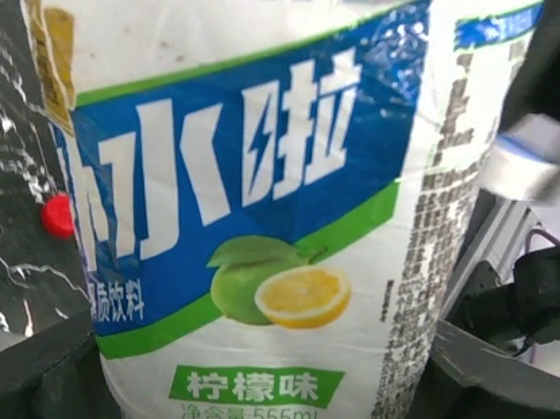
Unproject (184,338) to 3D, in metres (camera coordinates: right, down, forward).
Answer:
(-0.014, 0.019, 0.075)

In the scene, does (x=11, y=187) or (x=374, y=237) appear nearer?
(x=374, y=237)

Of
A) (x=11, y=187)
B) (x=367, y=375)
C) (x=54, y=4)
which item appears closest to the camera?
(x=54, y=4)

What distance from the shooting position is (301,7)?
0.052 m

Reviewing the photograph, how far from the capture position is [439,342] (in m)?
0.094

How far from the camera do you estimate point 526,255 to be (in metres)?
0.573

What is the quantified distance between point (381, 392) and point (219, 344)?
0.028 m

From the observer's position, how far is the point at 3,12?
451 millimetres

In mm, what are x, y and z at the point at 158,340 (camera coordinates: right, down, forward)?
(-18, 19, 76)

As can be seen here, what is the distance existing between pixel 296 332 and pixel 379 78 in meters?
0.037

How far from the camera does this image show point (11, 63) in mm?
434

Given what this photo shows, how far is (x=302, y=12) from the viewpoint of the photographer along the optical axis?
2.08 inches

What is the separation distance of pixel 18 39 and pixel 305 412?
18.36 inches

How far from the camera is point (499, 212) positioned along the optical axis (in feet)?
2.671

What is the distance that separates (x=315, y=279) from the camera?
0.229ft

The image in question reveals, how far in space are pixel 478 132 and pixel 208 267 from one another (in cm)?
3.7

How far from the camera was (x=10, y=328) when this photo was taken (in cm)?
35.0

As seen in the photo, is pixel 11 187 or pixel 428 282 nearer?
pixel 428 282

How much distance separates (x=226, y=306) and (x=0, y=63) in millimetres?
442

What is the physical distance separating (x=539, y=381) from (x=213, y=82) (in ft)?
0.202

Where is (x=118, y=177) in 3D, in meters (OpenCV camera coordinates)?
(-0.019, -0.004, 0.062)

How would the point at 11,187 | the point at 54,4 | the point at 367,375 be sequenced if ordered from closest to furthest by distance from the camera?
the point at 54,4 → the point at 367,375 → the point at 11,187

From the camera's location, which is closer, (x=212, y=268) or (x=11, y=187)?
(x=212, y=268)
